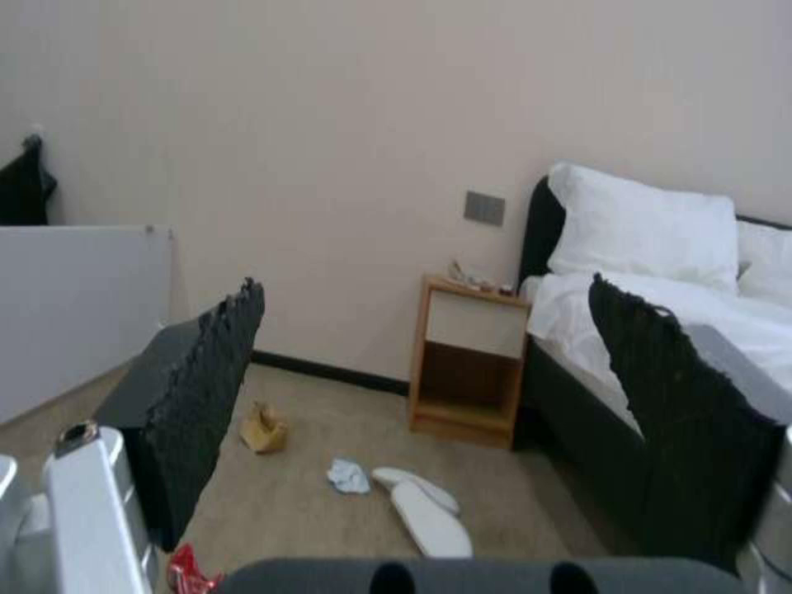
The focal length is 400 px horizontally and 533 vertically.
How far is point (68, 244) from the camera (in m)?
1.177
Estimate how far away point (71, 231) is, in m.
1.187
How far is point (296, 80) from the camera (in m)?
1.665
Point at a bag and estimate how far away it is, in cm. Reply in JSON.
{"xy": [262, 428], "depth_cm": 124.8}
